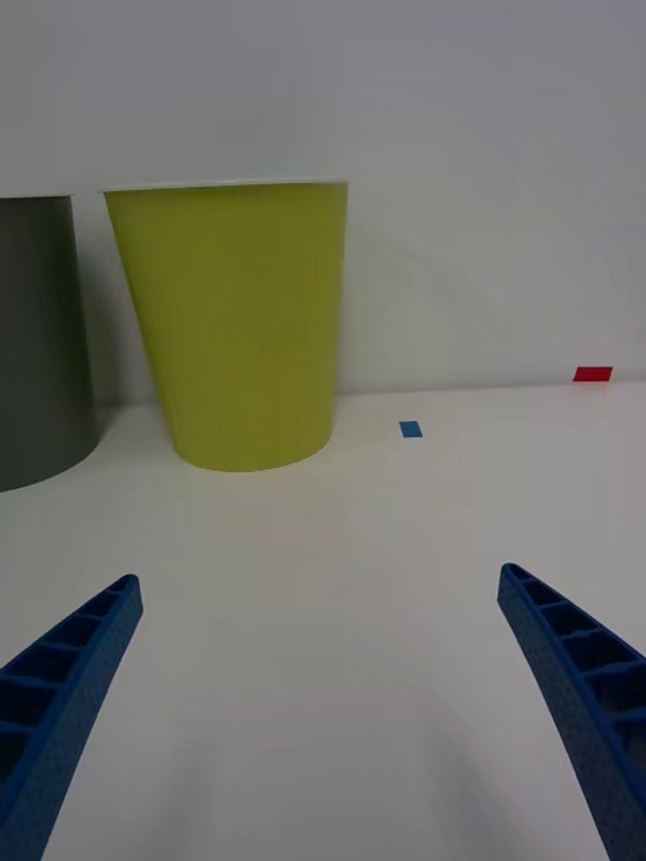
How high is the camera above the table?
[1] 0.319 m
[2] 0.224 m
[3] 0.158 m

2

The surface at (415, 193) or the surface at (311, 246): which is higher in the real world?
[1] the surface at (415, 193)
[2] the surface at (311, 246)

1

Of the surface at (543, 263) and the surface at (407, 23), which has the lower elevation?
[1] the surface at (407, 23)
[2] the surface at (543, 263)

2

